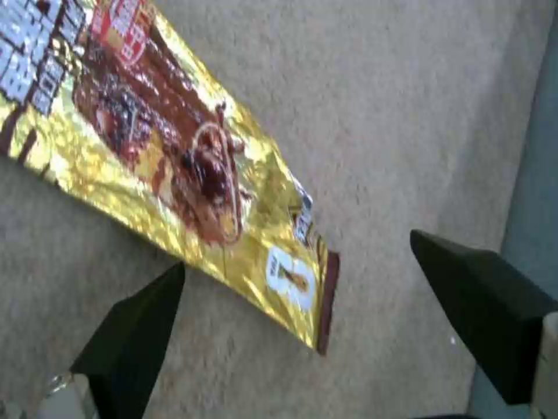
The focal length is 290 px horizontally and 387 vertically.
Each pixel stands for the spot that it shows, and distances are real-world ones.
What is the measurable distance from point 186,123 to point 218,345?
0.078 m

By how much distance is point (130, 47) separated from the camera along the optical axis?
0.385 feet

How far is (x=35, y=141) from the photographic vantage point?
99 millimetres

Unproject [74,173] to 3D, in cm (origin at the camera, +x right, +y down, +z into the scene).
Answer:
(-7.6, -0.9, 10.4)

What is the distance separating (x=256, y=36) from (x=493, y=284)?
14.7 centimetres

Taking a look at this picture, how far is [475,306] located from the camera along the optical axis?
0.292 feet

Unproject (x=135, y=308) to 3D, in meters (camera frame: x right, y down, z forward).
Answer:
(-0.046, 0.025, 0.091)

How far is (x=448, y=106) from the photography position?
32.0 cm

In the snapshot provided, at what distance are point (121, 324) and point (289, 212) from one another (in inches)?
3.41

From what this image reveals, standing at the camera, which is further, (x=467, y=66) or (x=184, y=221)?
(x=467, y=66)

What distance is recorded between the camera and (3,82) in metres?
0.095

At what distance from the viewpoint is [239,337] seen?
0.141 metres

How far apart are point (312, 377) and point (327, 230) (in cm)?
6.7

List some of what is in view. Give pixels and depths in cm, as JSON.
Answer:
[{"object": "gold snack wrapper", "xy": [192, 174], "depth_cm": 12.7}]

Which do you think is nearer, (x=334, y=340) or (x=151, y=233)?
(x=151, y=233)

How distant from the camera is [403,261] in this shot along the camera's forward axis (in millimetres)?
232

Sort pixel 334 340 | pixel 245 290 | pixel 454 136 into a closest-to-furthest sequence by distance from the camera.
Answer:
1. pixel 245 290
2. pixel 334 340
3. pixel 454 136

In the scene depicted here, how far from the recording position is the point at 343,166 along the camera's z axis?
0.201m
